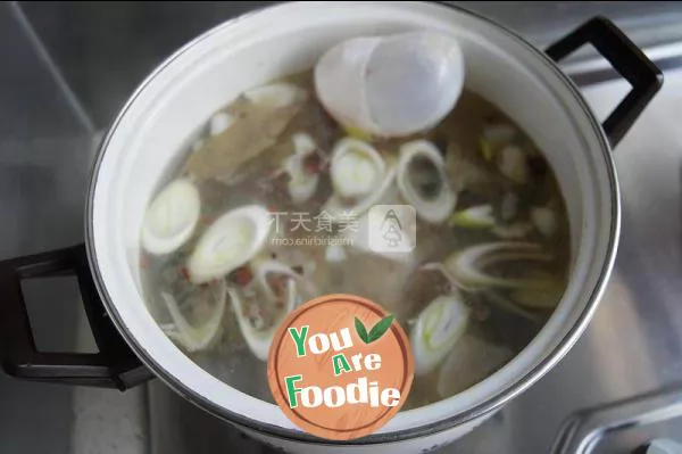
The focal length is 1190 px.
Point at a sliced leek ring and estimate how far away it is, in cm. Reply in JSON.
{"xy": [230, 242], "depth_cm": 55.9}
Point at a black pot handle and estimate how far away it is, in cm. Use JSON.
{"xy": [620, 63], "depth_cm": 56.4}
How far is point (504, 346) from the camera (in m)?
0.529
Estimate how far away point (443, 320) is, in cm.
53.4
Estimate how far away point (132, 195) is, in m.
0.553
